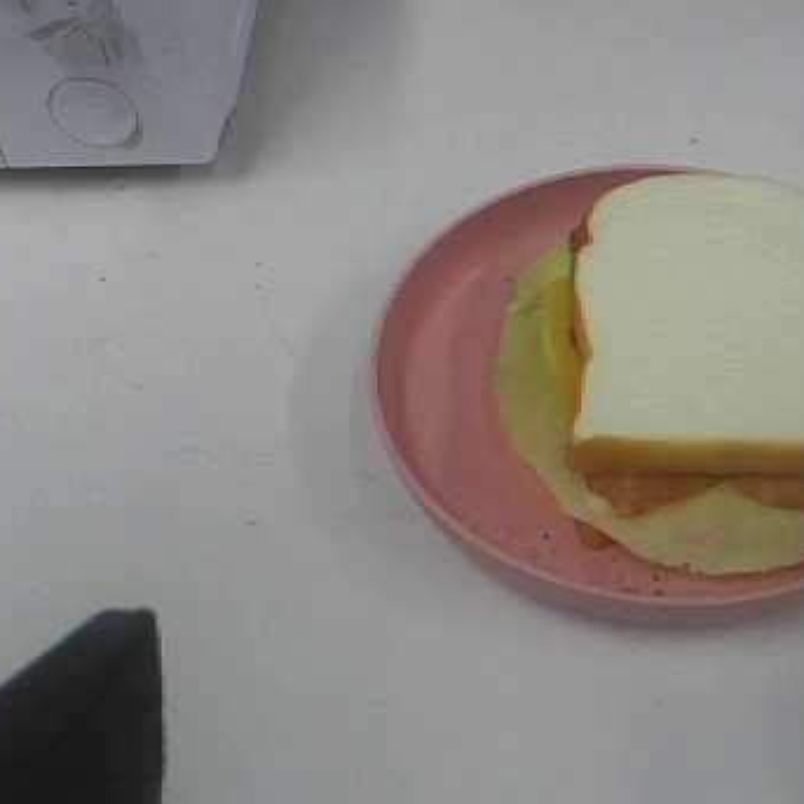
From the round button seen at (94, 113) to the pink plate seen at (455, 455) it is 8.6 in.
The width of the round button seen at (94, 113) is 1.4 in.
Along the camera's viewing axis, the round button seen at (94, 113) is 19.6 in out.
